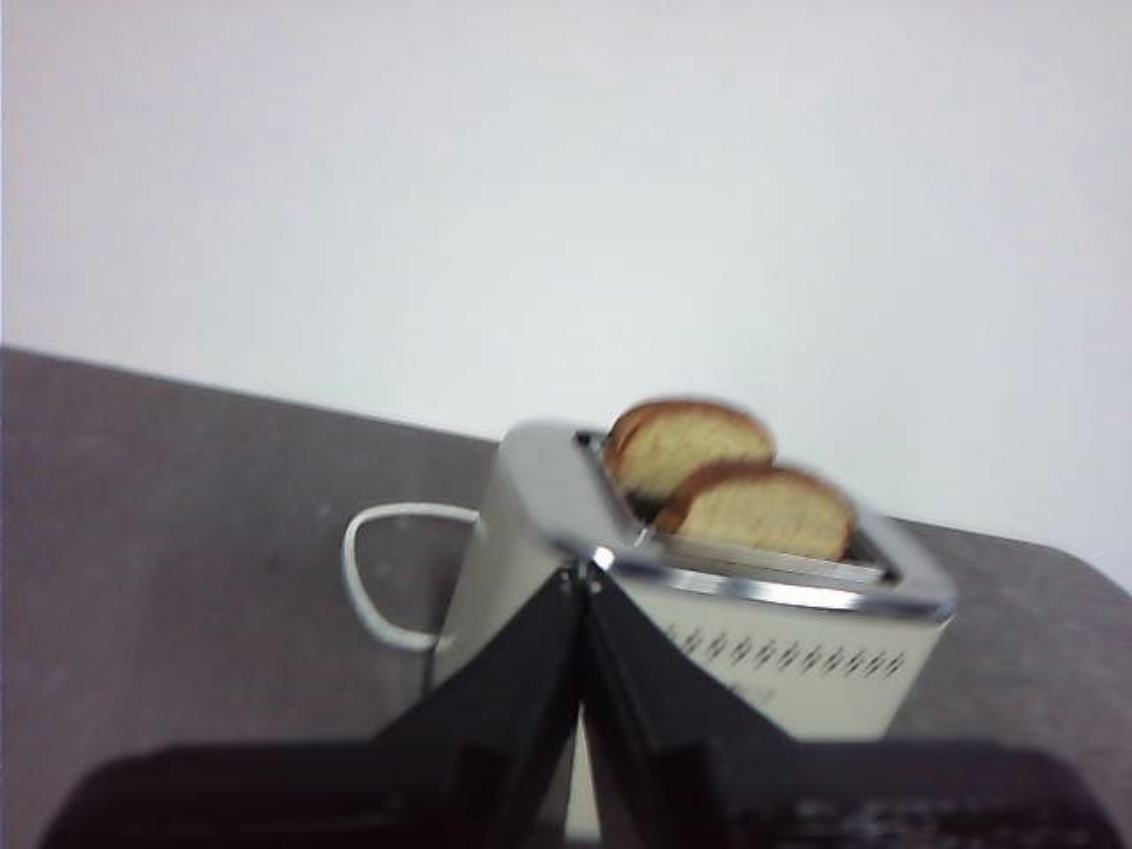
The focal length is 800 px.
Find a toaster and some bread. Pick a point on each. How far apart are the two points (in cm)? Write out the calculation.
Toaster: at (823, 644), depth ≈ 39.8 cm
Bread: at (756, 504), depth ≈ 39.8 cm
Difference across the image ≈ 7.6 cm
Depth difference = 39.8 − 39.8 = 0.0 cm
Straight-line distance = √(difference across the image² + depth difference²) = √(7.6² + 0.0²) = 7.6 cm
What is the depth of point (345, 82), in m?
0.716
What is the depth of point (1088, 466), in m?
1.110
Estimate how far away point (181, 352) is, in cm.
77.8
